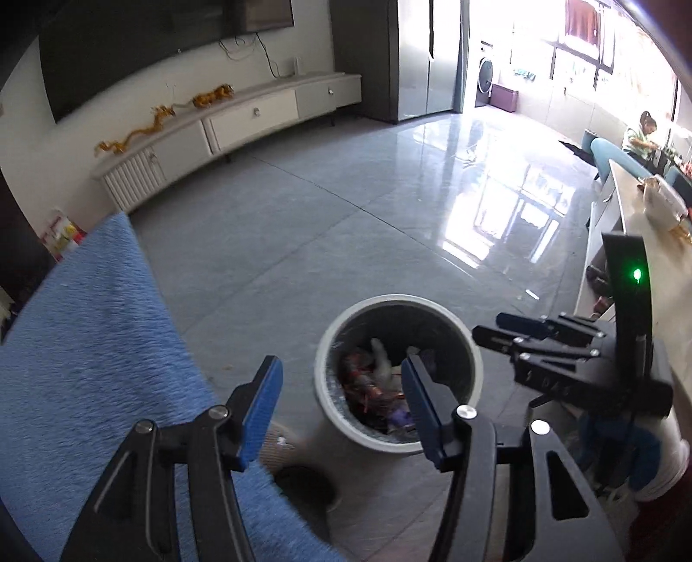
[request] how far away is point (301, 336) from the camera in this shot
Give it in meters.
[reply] 0.661m from the camera.
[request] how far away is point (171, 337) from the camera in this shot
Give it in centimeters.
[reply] The camera is 18.2cm from point (171, 337).
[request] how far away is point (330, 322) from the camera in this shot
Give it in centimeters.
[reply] It's 67.9cm away.
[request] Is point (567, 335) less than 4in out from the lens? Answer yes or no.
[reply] no
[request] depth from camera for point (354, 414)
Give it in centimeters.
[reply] 41.4cm, roughly.
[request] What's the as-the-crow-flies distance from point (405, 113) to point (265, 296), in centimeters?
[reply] It's about 166.1cm.
